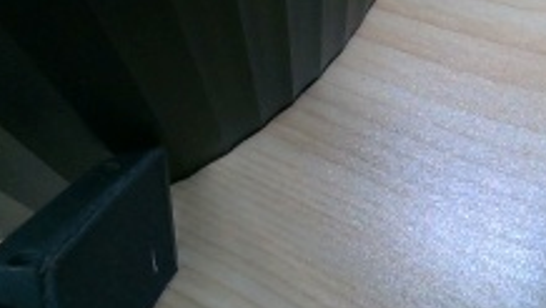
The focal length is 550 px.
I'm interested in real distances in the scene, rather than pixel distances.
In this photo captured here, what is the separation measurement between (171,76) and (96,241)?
2.3cm

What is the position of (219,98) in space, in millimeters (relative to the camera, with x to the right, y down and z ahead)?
(-8, -9, 88)

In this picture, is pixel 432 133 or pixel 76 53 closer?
pixel 76 53

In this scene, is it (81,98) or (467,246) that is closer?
(81,98)

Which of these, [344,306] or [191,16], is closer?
[191,16]

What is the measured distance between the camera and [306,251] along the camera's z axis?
0.342ft

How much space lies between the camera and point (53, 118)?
0.073 meters

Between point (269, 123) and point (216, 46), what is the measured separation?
35 millimetres

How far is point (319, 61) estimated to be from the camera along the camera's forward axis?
114 mm

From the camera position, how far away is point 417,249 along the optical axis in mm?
101

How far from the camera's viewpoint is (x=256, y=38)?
90 mm

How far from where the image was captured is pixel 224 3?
7.8cm

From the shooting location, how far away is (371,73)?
0.394 ft

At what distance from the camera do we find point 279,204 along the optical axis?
4.30 inches

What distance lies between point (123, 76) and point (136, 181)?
0.014 metres

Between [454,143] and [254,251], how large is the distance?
0.046 m

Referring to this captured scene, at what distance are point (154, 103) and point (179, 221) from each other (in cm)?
4.0

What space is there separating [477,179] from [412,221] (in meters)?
0.016

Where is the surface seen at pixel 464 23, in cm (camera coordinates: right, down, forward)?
(4.5, -3.1, 12.3)

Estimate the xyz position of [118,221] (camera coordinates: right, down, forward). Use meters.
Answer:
(-0.019, 0.008, 0.072)

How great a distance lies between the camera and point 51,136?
7.3 centimetres
